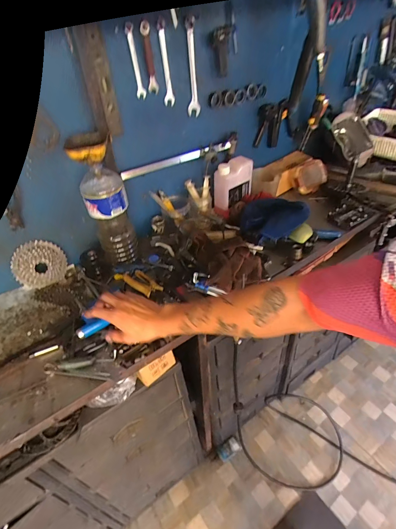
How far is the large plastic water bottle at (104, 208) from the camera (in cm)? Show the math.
Edges: (95, 164), (127, 263)
True size ~ 27.3 cm
Size in pixels = sqrt((127 - 95)**2 + (263 - 164)**2) = 104 px
Focal length ~ 290 px
Distance from the camera = focal length * true size / size in pixels = 290 * 27.3 / 104 = 76.1 cm
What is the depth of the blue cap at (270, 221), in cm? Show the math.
Edges: (239, 220), (309, 216)
True size ~ 20.9 cm
Size in pixels = sqrt((309 - 239)**2 + (220 - 216)**2) = 70 px
Distance from the camera = focal length * true size / size in pixels = 290 * 20.9 / 70 = 86.6 cm
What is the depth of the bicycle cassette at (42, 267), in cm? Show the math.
Edges: (9, 263), (68, 263)
True size ~ 15.6 cm
Size in pixels = 68 - 9 = 59 px
Distance from the camera = focal length * true size / size in pixels = 290 * 15.6 / 59 = 76.7 cm
